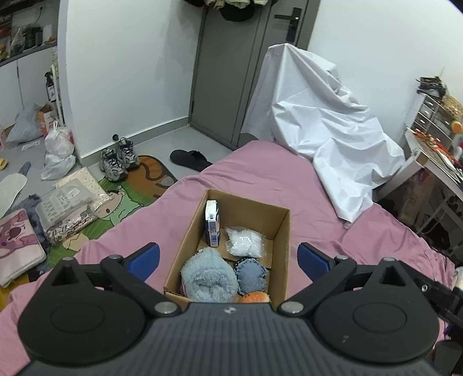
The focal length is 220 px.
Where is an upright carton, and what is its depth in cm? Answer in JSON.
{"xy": [212, 224], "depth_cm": 34.2}
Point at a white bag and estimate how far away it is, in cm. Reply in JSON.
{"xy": [246, 241], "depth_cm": 35.3}
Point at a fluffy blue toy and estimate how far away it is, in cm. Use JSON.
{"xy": [207, 274], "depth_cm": 26.8}
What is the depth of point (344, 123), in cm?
71.0
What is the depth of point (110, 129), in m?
1.123
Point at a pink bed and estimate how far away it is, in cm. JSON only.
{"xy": [260, 173], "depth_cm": 56.3}
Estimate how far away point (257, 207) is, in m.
0.366
